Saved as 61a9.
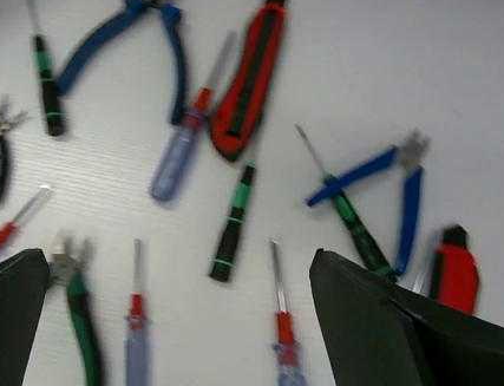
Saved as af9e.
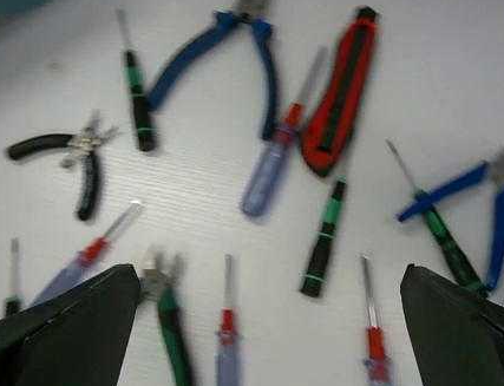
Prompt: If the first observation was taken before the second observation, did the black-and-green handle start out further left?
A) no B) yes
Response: B

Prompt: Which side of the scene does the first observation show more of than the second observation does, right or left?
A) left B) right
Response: B

